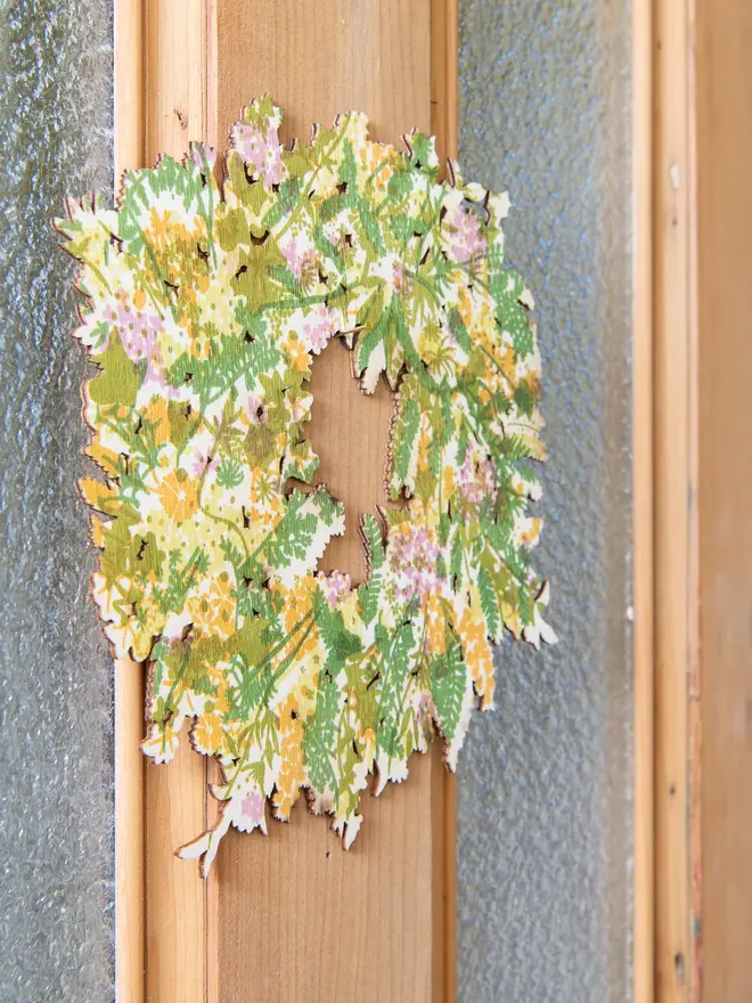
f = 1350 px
The laser-cut wooden wreath at (x=245, y=445) appears at a camera distance of 479 mm.
A ruler laid along the laser-cut wooden wreath at (x=245, y=445) would read about 270 mm.
